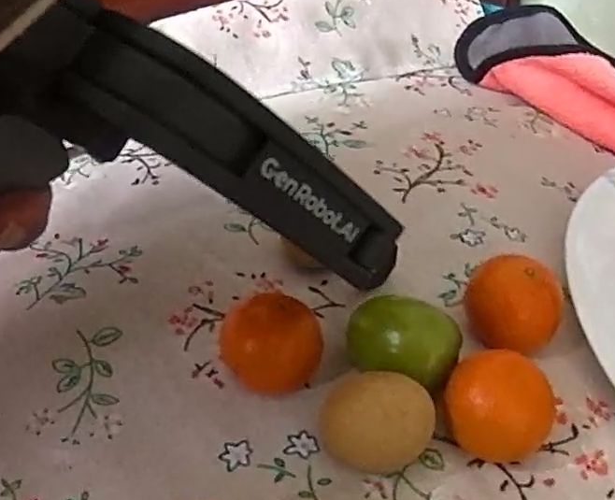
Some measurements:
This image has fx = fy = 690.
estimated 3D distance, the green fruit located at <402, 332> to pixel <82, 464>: 99 mm
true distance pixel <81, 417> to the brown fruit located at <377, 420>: 89 mm
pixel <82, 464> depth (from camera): 184 mm
